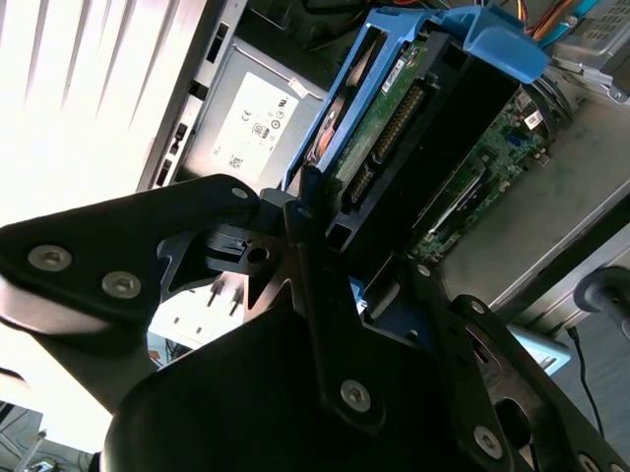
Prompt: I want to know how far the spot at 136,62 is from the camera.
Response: The depth of the spot at 136,62 is 43.1 cm.

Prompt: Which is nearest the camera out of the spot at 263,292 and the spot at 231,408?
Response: When the spot at 263,292 and the spot at 231,408 are compared by distance to the camera, the closer is the spot at 231,408.

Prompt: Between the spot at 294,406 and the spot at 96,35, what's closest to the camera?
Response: Comparing the spot at 294,406 and the spot at 96,35, the smaller distance from the camera belongs to the spot at 294,406.

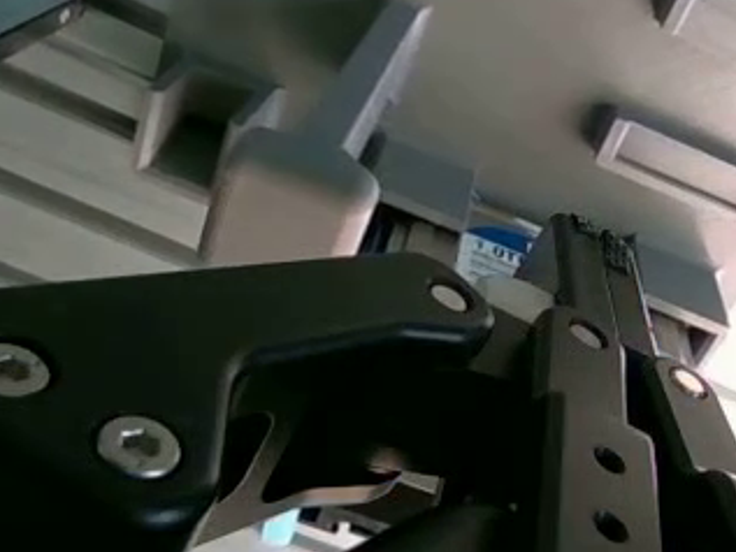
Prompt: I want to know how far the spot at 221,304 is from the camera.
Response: The depth of the spot at 221,304 is 9.8 cm.

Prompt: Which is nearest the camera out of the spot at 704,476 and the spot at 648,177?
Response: When the spot at 704,476 and the spot at 648,177 are compared by distance to the camera, the closer is the spot at 704,476.

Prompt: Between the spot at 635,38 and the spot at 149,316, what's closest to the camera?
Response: Comparing the spot at 635,38 and the spot at 149,316, the smaller distance from the camera belongs to the spot at 149,316.

